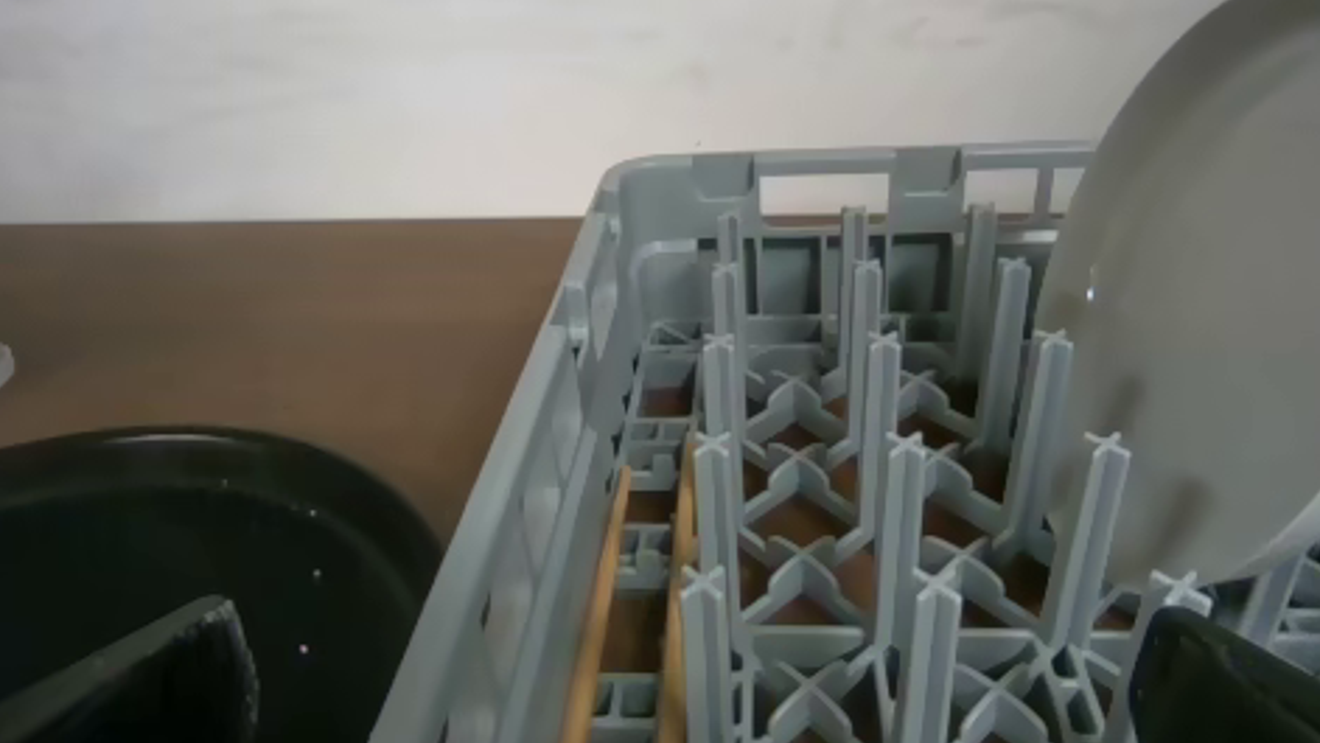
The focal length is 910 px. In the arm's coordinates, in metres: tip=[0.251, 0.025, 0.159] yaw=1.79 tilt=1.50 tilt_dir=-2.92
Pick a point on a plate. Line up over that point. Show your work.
Plate: pixel (1273, 295)
Spot straight below the gripper: below the picture
Offset right in the picture ≈ 0.170 m
Offset up in the picture ≈ 0.169 m
Picture right, in the arm's axes = (cos(yaw), sin(yaw)) = (cos(1.79), sin(1.79)) = (-0.217, 0.976)
Picture up, in the arm's axes = (-sin(yaw), cos(yaw)) = (-0.976, -0.217)
Move = offset right × picture right + offset up × picture up = 0.170 × (-0.217, 0.976) + 0.169 × (-0.976, -0.217) = (-0.202, 0.129) m
Goal = tip + move = (0.251, 0.025) + (-0.202, 0.129) = (0.049, 0.154) m
Length of the move = √((-0.202)² + 0.129²) = 0.240 m
Already lined up (within 0.02 m)? 0.240 ≥ 0.02, so no
